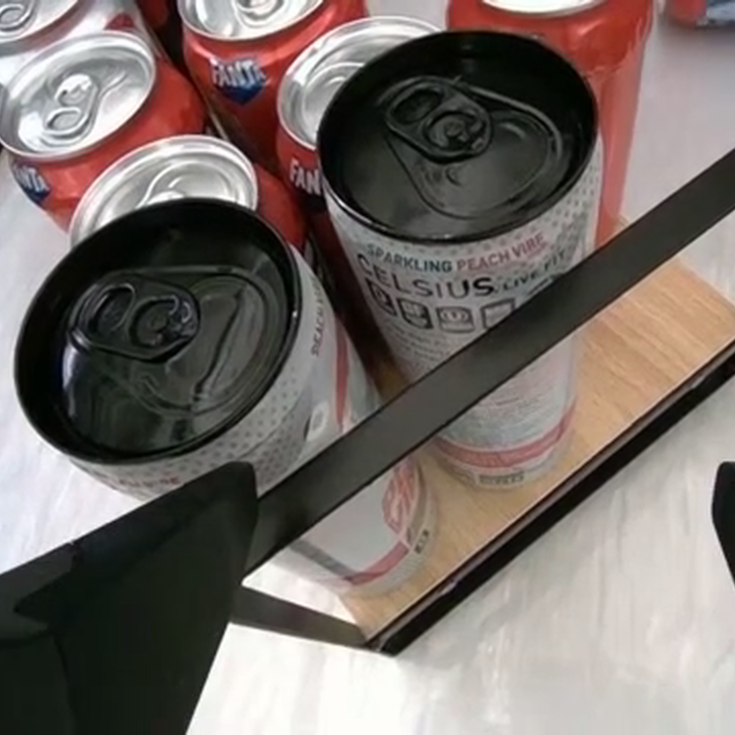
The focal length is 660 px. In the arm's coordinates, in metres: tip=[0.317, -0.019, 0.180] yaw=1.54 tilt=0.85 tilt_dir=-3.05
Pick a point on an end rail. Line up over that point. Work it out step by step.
End rail: pixel (638, 243)
Going straight down, the gripper lands at: (508, 631)
Error right in the picture ≈ 0.034 m
Error up in the picture ≈ 0.051 m
Picture right, in the arm's axes = (cos(yaw), sin(yaw)) = (cos(1.54), sin(1.54)) = (0.031, 1.000)
Picture up, in the arm's axes = (-sin(yaw), cos(yaw)) = (-1.000, 0.031)
Move = error right · picture right + error up · picture up = 0.034 · (0.031, 1.000) + 0.051 · (-1.000, 0.031) = (-0.050, 0.036) m
Goal = tip + move = (0.317, -0.019) + (-0.050, 0.036) = (0.267, 0.017) m
Distance to move = √((-0.050)² + 0.036²) = 0.062 m
Lined up to begin with (within 0.02 m)? 0.062 ≥ 0.02, so no
